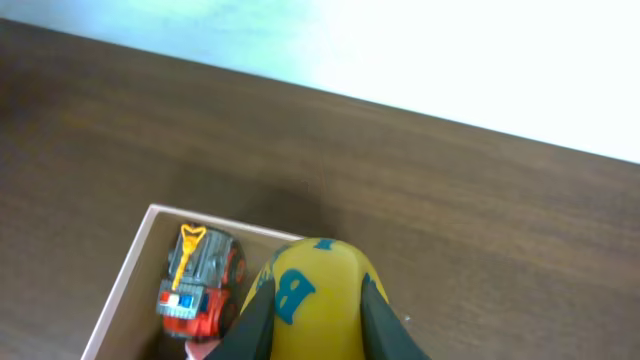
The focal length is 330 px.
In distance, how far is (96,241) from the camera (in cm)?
38.9

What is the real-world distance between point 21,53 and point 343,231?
2.020ft

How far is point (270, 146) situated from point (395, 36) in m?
0.20

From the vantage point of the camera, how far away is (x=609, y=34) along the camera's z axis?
0.25 m

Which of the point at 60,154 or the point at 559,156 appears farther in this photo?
the point at 60,154

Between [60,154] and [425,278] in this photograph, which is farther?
[60,154]

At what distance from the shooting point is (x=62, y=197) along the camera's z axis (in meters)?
0.42

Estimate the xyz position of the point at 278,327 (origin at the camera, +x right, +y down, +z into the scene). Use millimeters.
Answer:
(-9, 35, 76)

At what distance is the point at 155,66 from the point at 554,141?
558 mm

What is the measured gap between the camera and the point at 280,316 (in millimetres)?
76

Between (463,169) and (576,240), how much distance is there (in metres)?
0.13

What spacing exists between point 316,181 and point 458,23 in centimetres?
21.8

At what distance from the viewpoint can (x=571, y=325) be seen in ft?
1.00

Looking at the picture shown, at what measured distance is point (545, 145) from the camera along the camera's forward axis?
0.38m

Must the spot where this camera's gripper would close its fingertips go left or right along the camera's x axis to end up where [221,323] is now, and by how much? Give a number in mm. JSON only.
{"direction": "left", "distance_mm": 91}

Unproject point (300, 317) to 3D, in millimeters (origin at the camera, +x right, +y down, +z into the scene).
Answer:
(-4, 32, 74)

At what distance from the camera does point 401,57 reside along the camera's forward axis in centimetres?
35.0

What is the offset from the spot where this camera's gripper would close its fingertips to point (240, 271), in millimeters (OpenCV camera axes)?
(-81, 63, 248)

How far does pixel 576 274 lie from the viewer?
323mm

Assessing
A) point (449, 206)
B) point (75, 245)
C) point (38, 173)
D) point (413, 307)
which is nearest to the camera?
point (413, 307)

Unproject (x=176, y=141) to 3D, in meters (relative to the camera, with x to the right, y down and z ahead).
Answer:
(-0.190, -0.050, 0.437)

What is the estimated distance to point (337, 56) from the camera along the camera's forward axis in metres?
0.38

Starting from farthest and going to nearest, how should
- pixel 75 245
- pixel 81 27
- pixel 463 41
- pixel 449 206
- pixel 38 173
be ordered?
pixel 81 27
pixel 38 173
pixel 75 245
pixel 449 206
pixel 463 41

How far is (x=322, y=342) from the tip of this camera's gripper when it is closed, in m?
0.02

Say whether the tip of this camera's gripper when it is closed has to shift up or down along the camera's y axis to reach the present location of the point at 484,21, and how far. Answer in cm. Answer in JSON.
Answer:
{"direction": "up", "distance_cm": 17.2}

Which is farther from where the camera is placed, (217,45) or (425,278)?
(217,45)

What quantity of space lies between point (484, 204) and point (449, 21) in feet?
0.65
